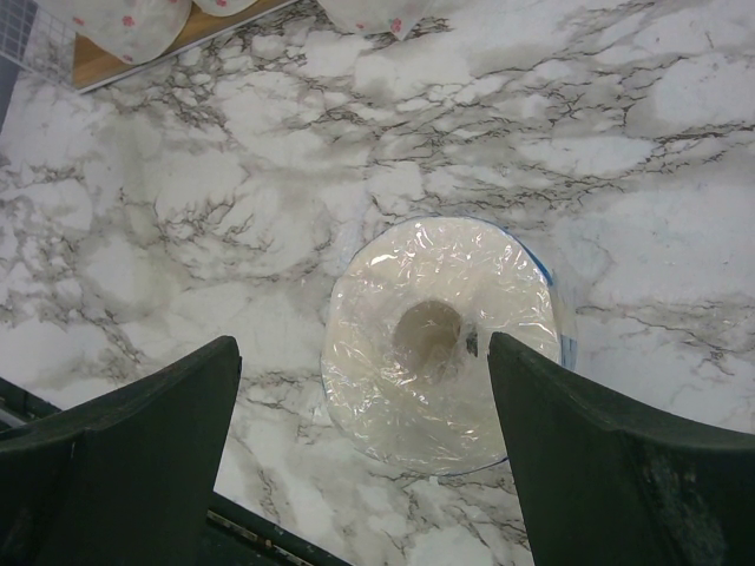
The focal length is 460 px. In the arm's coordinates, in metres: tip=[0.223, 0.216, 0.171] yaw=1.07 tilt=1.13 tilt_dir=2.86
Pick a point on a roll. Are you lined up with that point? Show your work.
Roll: pixel (420, 301)
Where the gripper would land, going straight down: (417, 355)
Offset right in the picture ≈ 0.002 m
Offset up in the picture ≈ 0.023 m
Picture right, in the arm's axes = (cos(yaw), sin(yaw)) = (cos(1.07), sin(1.07)) = (0.480, 0.877)
Picture up, in the arm's axes = (-sin(yaw), cos(yaw)) = (-0.877, 0.480)
Move = offset right · picture right + offset up · picture up = 0.002 · (0.480, 0.877) + 0.023 · (-0.877, 0.480) = (-0.019, 0.013) m
Goal = tip + move = (0.223, 0.216) + (-0.019, 0.013) = (0.204, 0.229) m
Distance to move = √((-0.019)² + 0.013²) = 0.023 m
Lined up (within 0.02 m)? 0.023 ≥ 0.02, so no
